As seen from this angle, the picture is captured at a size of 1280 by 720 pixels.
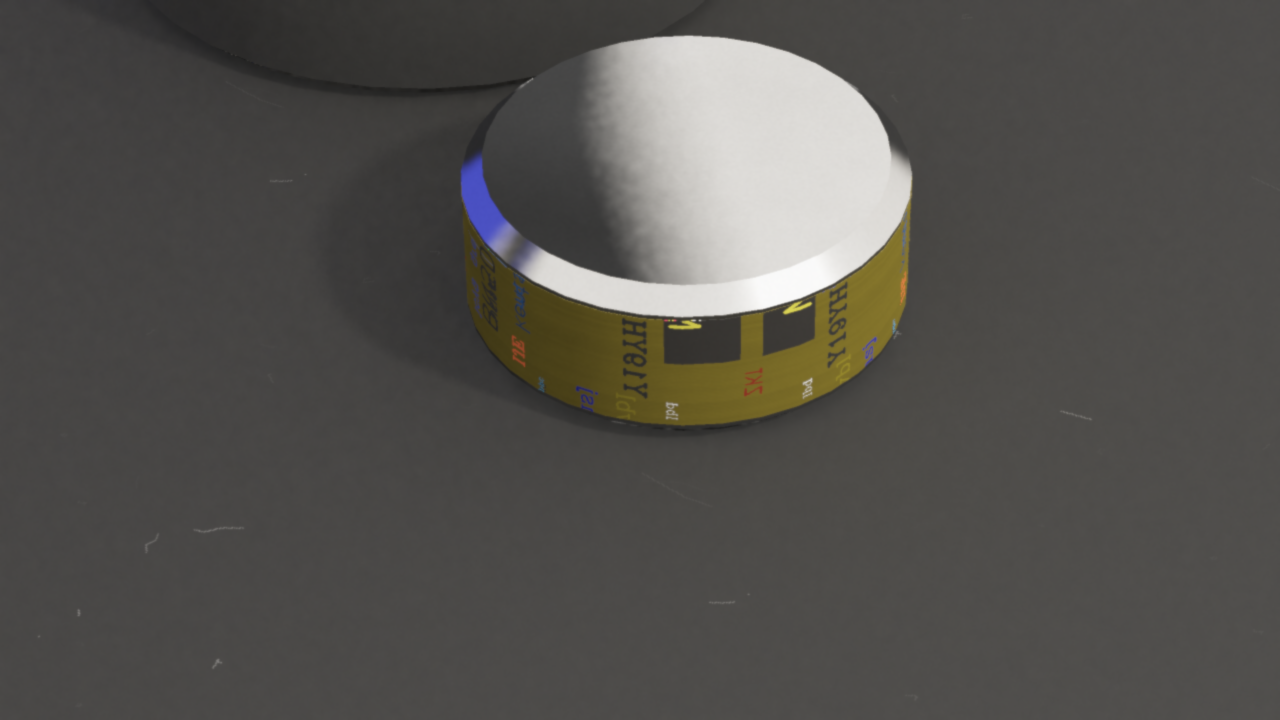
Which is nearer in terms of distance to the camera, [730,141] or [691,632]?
[691,632]

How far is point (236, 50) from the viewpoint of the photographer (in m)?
0.77

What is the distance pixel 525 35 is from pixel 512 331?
95 millimetres

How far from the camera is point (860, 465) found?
2.223ft

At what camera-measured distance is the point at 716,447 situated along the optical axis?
26.84 inches

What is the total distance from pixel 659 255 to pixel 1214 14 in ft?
0.57

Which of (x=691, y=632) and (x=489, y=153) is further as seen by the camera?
(x=489, y=153)

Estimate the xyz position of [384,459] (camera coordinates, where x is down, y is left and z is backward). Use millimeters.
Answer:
(18, 47, -680)

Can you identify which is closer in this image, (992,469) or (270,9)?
(992,469)

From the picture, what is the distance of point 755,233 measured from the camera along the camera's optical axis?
67.4 centimetres

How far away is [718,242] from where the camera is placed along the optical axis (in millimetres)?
672

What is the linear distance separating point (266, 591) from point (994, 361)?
0.15 meters

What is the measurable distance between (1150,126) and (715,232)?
12.4 centimetres

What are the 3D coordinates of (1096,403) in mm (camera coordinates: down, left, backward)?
(8, -86, -690)

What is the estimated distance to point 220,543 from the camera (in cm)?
66.4

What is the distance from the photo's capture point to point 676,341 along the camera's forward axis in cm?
66.6

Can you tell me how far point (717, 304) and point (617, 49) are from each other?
0.08 m

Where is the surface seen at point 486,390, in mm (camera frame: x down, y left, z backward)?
(6, 29, -695)

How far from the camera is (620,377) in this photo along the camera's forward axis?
67.4cm

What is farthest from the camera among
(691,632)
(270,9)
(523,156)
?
(270,9)

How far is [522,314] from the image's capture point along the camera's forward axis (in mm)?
679

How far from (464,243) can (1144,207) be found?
0.14 m

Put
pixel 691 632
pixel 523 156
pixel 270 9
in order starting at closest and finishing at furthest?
pixel 691 632
pixel 523 156
pixel 270 9
